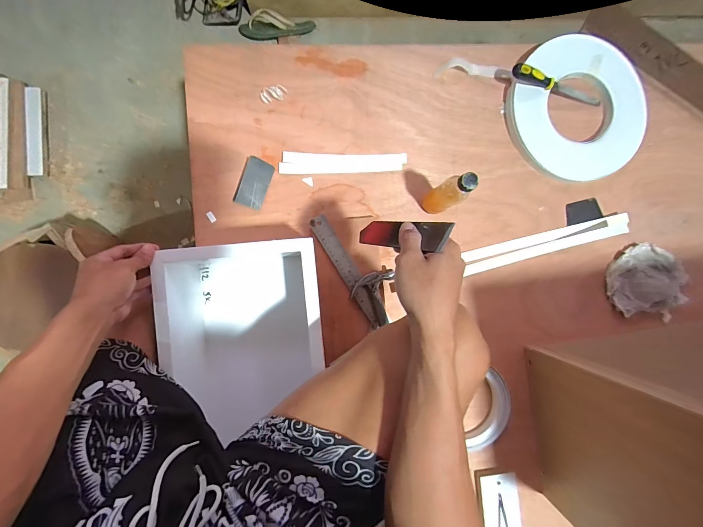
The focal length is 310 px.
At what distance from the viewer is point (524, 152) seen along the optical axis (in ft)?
2.36

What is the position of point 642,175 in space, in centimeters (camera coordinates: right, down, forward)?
(71.5, -21.7, 75.4)

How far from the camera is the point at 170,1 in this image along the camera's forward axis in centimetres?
113.4

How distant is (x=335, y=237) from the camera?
654 millimetres

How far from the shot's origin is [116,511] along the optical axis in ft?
1.05

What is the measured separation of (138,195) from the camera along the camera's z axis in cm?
107.2

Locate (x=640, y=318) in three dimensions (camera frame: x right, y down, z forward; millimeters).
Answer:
(798, 153, 849)

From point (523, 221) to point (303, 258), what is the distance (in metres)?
0.53

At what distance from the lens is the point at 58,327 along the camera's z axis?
332mm

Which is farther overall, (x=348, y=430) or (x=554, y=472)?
(x=554, y=472)

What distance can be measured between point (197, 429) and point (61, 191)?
1.14 m

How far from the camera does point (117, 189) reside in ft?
3.50

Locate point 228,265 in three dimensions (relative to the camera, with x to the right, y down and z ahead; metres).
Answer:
(-0.252, 0.004, 0.627)

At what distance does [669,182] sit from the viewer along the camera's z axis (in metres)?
0.77

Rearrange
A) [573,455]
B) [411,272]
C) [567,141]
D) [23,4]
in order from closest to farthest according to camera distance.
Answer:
1. [411,272]
2. [573,455]
3. [567,141]
4. [23,4]

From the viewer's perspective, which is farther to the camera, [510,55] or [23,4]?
[23,4]

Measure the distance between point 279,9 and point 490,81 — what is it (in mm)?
871

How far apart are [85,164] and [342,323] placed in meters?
1.10

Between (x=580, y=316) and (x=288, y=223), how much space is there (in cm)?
74.0

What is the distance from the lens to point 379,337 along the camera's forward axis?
38.0cm

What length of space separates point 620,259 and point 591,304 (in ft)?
0.41

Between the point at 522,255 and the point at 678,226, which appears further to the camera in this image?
the point at 678,226

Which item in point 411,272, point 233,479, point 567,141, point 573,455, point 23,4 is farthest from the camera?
point 23,4
